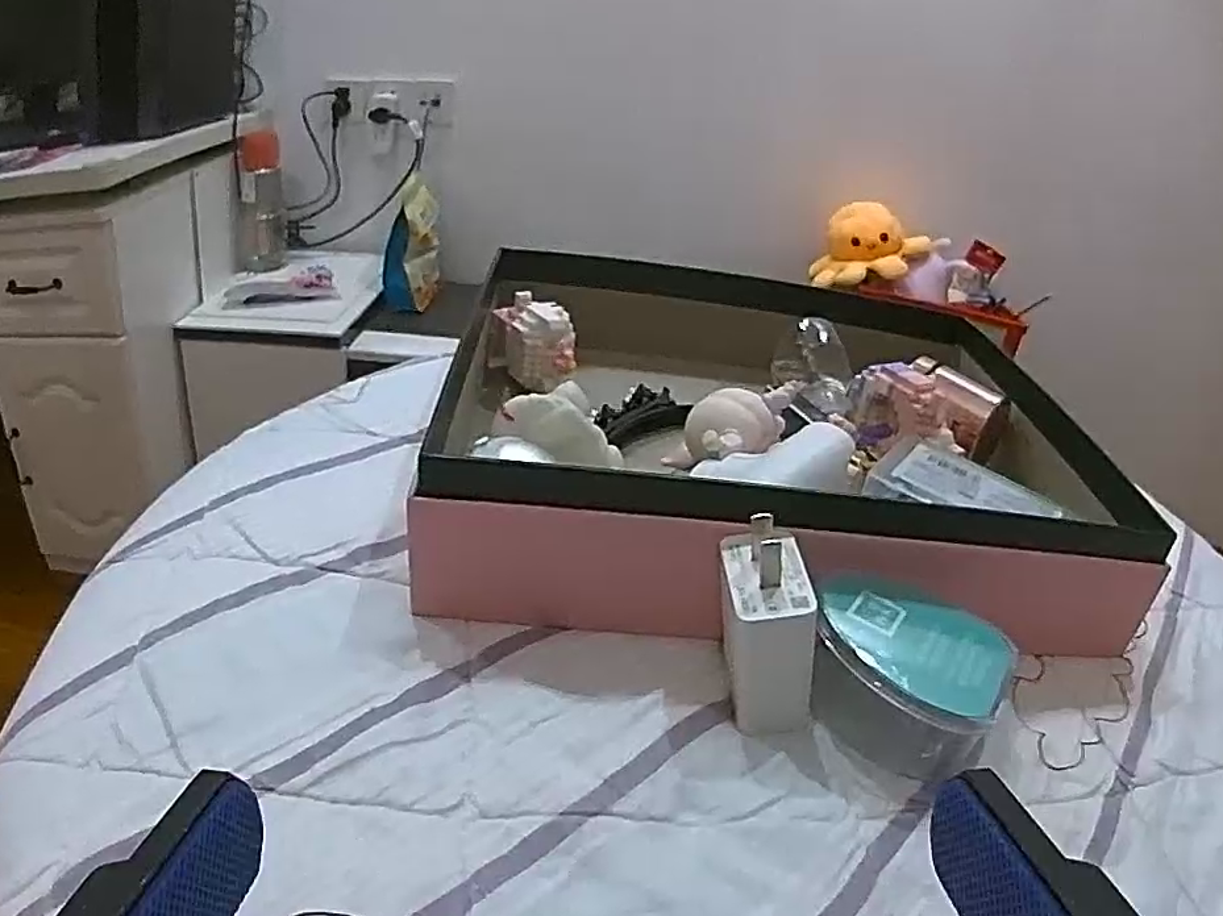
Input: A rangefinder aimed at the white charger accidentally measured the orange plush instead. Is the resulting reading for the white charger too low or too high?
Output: Too high.
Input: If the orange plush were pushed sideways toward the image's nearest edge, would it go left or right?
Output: Right.
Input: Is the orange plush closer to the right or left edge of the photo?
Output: Right.
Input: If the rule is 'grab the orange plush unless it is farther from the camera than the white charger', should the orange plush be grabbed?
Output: No.
